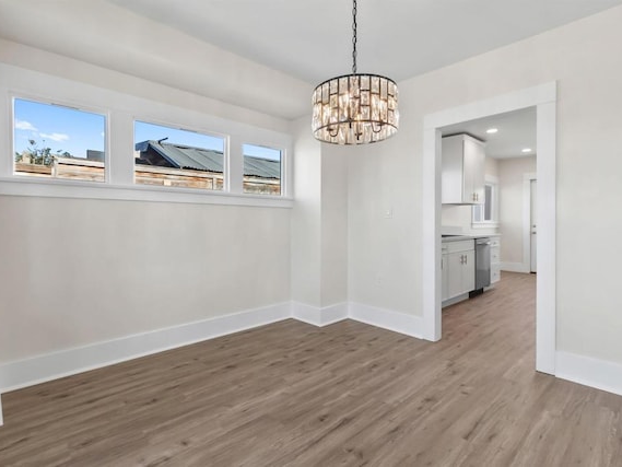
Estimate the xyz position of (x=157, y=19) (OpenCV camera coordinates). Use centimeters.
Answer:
(-117, -164, 254)

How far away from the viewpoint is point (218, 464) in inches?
65.0

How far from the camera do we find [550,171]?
2.68 meters

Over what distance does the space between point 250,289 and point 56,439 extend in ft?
7.18

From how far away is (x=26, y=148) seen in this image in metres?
2.45

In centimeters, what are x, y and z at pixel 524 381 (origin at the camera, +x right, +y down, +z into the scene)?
(160, 111, 258)

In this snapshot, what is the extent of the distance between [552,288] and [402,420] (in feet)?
5.38

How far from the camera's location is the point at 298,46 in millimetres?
2934

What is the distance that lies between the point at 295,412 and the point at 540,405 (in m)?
1.60

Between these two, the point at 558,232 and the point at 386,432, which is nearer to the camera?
the point at 386,432

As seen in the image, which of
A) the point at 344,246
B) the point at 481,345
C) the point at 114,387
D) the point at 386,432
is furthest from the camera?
the point at 344,246

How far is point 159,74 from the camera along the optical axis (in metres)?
2.87

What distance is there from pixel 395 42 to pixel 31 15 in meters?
2.61

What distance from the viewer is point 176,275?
3.21 metres

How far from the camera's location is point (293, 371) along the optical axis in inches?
107

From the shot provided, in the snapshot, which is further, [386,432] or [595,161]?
[595,161]

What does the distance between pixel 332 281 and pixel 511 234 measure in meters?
5.92

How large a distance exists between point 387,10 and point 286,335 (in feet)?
9.91

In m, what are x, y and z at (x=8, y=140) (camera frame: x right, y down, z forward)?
(-2.16, -0.66, 2.34)

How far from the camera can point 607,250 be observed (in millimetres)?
2473

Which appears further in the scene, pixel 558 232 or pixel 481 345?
pixel 481 345

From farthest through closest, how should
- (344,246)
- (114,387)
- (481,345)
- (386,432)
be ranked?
(344,246) → (481,345) → (114,387) → (386,432)

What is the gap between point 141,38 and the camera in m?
2.50
